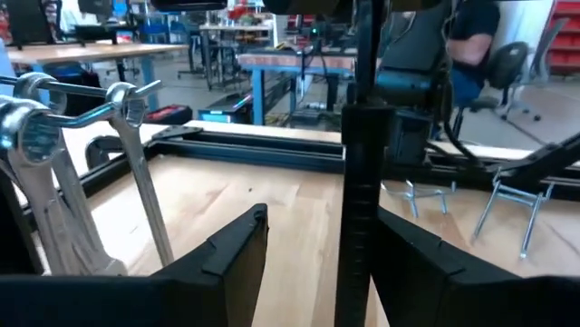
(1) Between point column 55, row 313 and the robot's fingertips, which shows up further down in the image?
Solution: point column 55, row 313
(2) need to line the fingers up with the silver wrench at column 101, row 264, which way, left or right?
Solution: left
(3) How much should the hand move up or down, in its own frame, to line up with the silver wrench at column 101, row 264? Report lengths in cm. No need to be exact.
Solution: down by 6
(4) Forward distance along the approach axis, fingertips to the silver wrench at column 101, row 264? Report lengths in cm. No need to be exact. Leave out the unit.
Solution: 4
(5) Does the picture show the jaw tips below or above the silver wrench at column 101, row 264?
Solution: above
